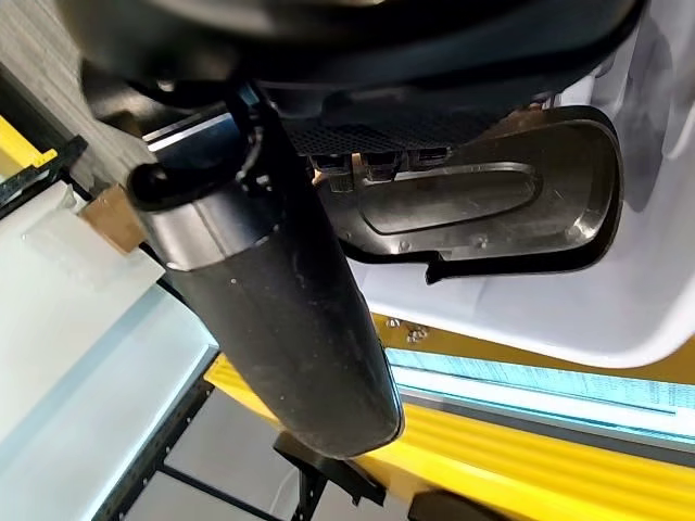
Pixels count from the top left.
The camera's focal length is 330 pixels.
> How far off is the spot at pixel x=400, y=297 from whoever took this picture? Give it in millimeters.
Maybe 391mm.
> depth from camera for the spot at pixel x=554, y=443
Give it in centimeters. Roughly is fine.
Roughly 31cm.
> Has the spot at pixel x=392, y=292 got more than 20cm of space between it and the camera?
yes
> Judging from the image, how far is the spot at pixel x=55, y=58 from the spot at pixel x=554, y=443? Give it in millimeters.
About 1531mm.
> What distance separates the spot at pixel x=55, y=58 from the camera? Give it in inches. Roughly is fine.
It's about 40in away.
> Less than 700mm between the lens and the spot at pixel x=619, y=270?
yes
